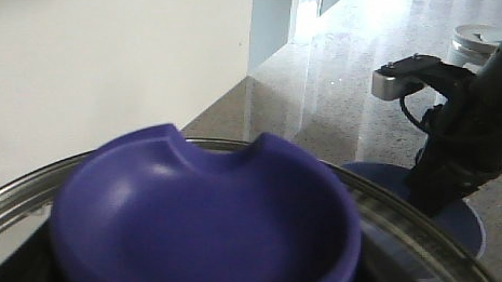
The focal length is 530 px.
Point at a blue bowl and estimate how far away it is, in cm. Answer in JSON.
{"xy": [208, 252], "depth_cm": 10.9}
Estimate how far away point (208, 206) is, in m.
0.12
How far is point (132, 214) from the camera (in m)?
0.12
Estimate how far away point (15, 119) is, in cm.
43.2
